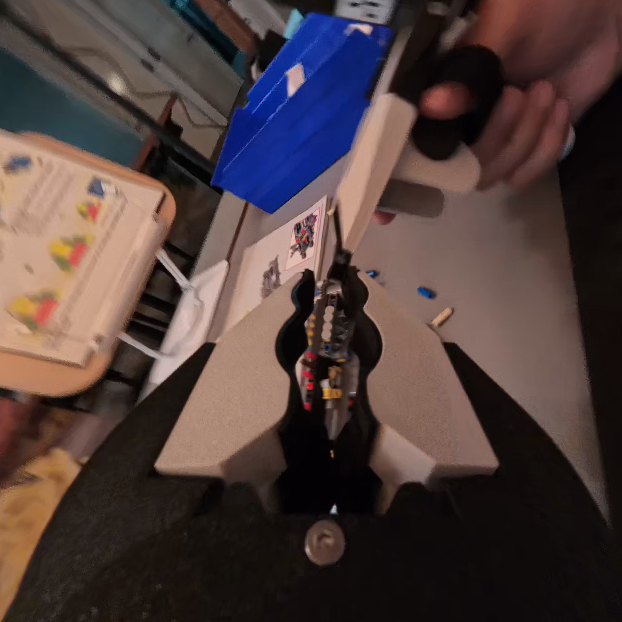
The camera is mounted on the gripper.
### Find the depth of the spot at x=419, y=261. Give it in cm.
~27.5 cm

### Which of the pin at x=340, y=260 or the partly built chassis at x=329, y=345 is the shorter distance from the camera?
the pin

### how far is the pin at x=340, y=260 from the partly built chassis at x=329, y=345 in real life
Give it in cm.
~13.6 cm

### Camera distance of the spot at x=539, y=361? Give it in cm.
~18.0 cm

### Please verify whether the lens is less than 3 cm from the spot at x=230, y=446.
nope

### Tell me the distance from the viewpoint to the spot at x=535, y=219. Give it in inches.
~8.5 in

